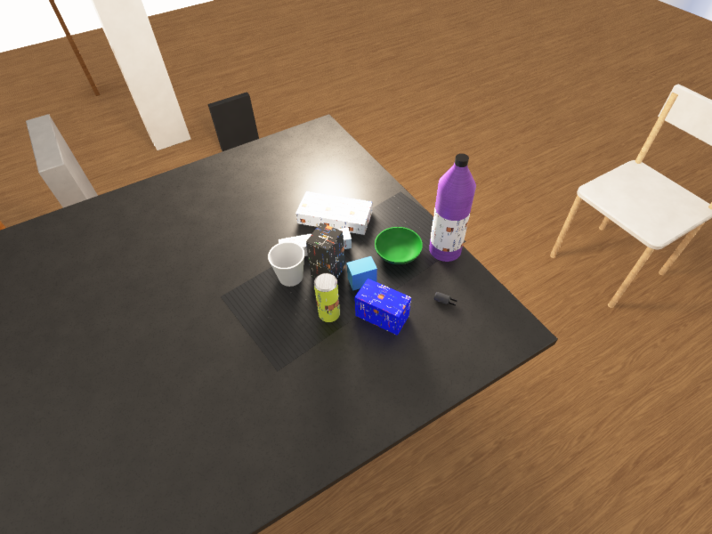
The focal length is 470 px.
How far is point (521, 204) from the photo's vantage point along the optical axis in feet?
9.010

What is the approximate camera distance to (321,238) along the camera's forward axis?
1.131 m

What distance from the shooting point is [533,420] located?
1.928m

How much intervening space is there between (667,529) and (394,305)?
145.6 cm

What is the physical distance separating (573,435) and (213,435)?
152.6 centimetres

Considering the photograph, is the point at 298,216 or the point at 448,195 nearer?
the point at 448,195

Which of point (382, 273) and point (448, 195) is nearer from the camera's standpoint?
point (448, 195)

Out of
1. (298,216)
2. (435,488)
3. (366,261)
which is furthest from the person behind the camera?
(435,488)

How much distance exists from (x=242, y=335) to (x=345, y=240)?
0.372 m

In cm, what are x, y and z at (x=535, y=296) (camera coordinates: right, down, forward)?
(89.5, 14.9, 232.3)

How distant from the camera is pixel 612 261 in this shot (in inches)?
96.65

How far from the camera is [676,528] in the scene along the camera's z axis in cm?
166.8

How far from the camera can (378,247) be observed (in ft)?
4.180

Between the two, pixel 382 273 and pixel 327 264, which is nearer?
pixel 327 264

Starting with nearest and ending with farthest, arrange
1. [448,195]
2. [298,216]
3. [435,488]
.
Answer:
[448,195], [298,216], [435,488]

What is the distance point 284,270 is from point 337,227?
25.5cm

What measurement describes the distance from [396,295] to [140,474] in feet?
2.140

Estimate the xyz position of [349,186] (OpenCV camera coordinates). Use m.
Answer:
(-0.021, -0.253, 1.464)

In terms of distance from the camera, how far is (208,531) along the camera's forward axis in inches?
33.92

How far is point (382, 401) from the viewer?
1013 mm

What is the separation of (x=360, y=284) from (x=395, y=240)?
0.622 feet

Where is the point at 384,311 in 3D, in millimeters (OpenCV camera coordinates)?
(67, 103, 1070)

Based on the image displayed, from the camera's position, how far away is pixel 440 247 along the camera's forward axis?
4.018 ft
